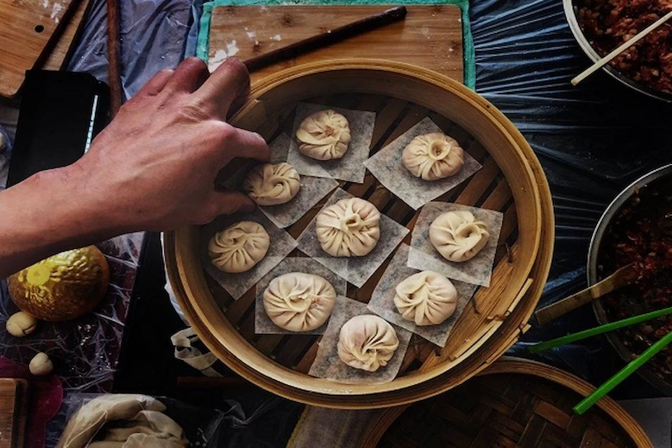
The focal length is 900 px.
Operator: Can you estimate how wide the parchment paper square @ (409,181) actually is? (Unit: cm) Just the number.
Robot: 7.4
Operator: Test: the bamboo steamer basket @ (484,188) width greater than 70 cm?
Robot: No
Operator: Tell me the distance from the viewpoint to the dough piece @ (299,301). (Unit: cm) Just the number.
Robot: 71.4
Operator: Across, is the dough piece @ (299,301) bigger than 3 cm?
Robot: Yes
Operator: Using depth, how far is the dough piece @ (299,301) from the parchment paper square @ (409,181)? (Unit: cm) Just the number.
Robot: 13.8
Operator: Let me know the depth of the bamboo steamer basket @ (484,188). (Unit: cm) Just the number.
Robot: 74.7
